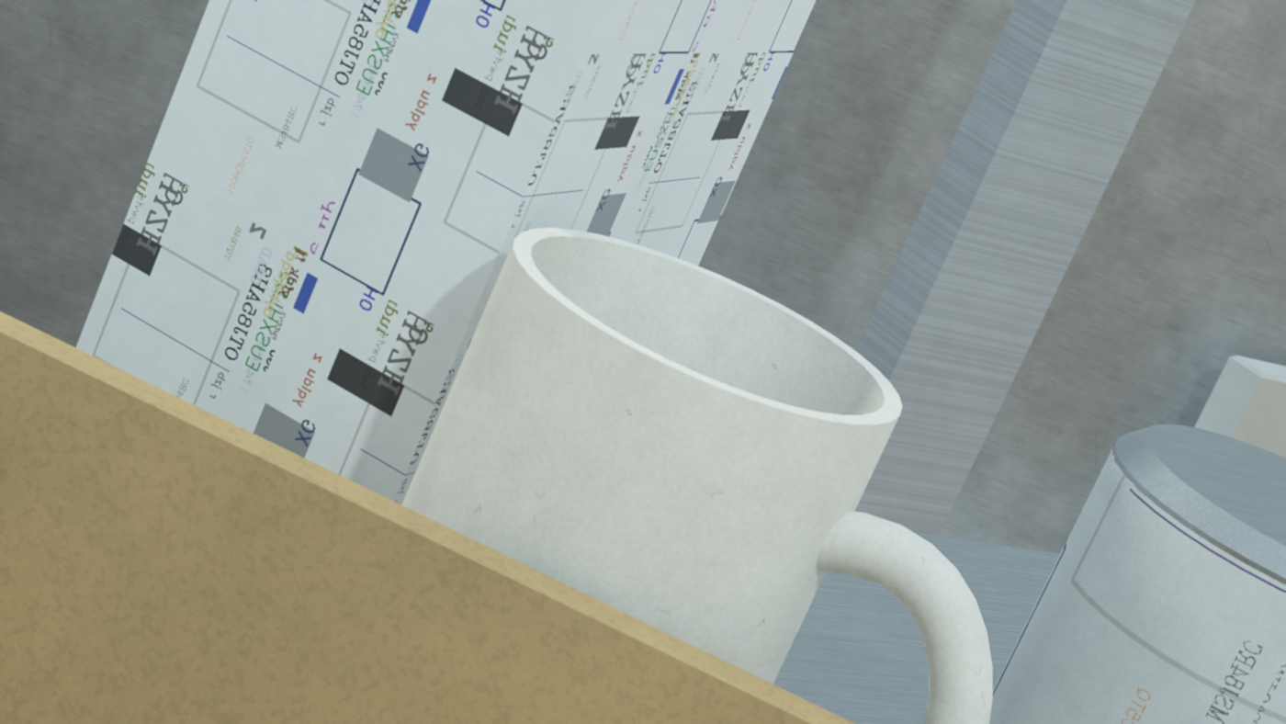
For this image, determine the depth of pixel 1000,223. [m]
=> Along the camera's viewing axis, pixel 1000,223 is 1.961 m out.
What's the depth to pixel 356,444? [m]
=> Pixel 356,444 appears at a camera distance of 0.508 m.
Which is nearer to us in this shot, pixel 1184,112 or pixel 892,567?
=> Comparing pixel 1184,112 with pixel 892,567, the nearer to the camera is pixel 892,567.
